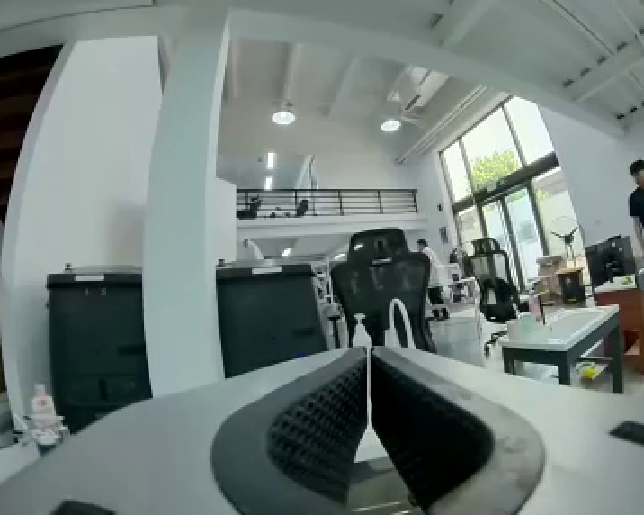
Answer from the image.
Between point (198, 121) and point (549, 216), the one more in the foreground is point (198, 121).
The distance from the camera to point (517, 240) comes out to 4.8 m.
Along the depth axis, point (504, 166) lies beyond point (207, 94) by 3.9 m.
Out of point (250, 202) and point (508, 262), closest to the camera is point (508, 262).
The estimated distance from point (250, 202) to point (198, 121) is 5.7 m.
